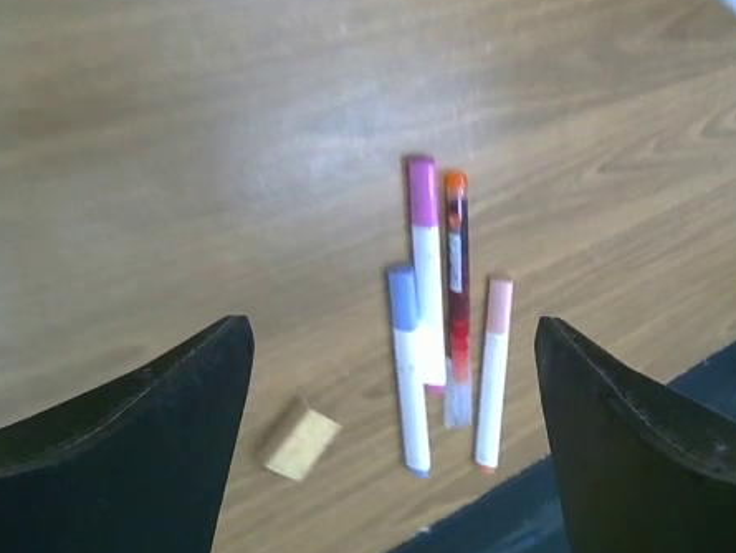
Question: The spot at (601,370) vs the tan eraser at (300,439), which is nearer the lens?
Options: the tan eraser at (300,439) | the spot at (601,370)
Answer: the spot at (601,370)

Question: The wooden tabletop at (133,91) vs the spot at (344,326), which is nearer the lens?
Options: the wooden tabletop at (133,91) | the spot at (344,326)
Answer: the wooden tabletop at (133,91)

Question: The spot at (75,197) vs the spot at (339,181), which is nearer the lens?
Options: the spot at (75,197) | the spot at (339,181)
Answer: the spot at (75,197)

